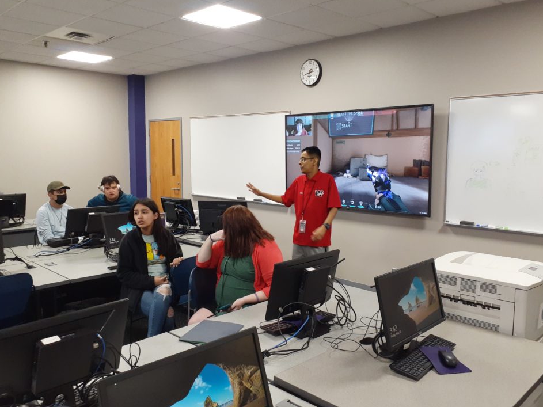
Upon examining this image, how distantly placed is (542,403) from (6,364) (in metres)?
2.44

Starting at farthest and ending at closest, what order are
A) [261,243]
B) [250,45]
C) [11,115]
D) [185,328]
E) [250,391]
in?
[11,115], [250,45], [261,243], [185,328], [250,391]

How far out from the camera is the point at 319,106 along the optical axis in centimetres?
515

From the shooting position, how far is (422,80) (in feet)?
14.0

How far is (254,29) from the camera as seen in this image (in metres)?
4.56

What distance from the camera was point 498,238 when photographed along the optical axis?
12.8 ft

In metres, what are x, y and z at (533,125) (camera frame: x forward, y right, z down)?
(3.61, 2.15, -0.64)

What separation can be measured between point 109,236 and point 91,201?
4.31 feet

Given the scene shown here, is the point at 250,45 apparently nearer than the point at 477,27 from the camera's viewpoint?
No

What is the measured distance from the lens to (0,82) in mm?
6364

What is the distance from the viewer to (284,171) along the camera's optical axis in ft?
18.3

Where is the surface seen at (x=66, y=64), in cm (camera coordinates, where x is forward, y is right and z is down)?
(672, -312, -211)

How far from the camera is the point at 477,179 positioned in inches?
156

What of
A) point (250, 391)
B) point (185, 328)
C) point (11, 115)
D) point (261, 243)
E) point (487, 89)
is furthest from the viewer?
point (11, 115)

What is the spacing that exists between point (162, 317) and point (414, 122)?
2.92 metres

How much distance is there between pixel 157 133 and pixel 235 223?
5263 millimetres

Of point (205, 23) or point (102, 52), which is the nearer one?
point (205, 23)

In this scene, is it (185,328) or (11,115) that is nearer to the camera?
(185,328)

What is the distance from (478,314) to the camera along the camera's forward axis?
2.30 meters

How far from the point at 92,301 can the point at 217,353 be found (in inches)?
131

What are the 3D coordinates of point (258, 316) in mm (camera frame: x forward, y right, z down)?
(2457, -74, 630)

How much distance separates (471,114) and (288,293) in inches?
108

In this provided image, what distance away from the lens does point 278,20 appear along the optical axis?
4.24 m
